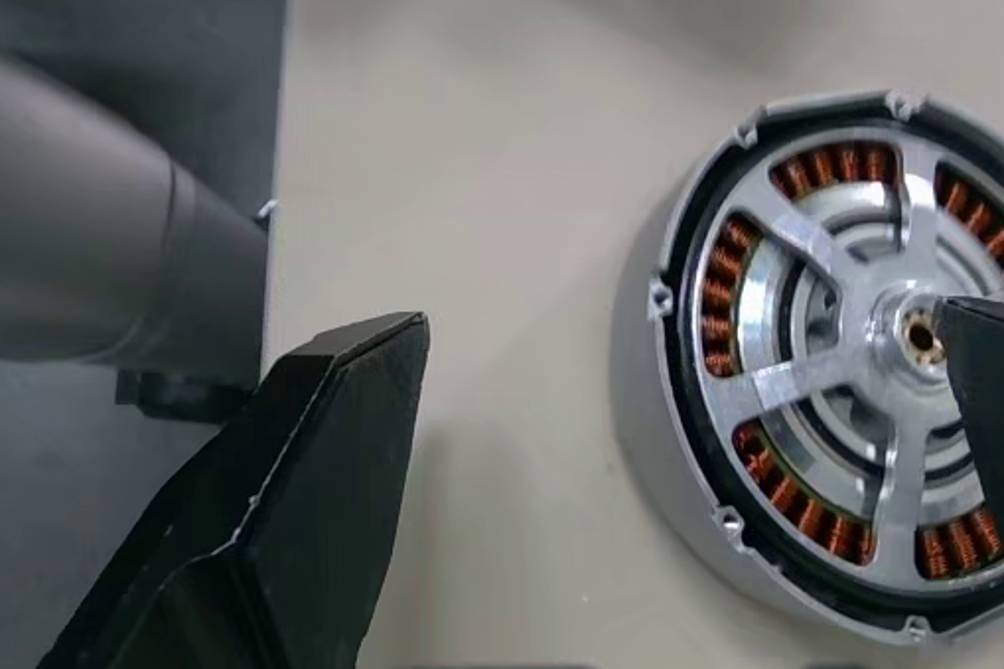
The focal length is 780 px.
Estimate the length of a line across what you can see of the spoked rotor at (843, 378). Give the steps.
Physical size ≈ 9.6 cm
Edges: (763, 601), (942, 105)
Size in the image = √((942 − 763)² + (601 − 105)²) = 527 px
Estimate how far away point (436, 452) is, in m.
0.132
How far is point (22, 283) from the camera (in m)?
0.254
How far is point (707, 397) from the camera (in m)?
0.119
